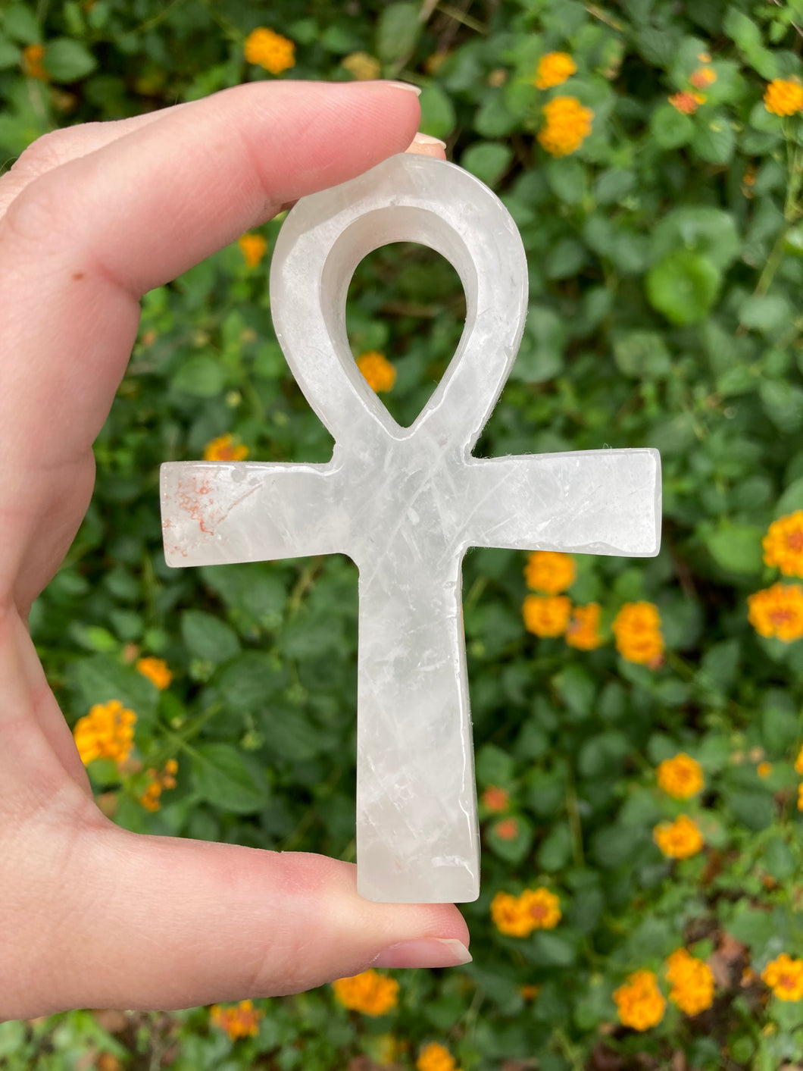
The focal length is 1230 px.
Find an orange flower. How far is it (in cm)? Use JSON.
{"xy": [105, 733], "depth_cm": 41.7}
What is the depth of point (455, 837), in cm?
35.4
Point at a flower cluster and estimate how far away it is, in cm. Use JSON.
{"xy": [525, 912], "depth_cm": 47.8}
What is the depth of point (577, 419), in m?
0.53
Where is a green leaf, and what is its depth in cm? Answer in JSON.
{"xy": [227, 778], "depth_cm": 43.1}
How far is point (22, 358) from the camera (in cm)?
34.5
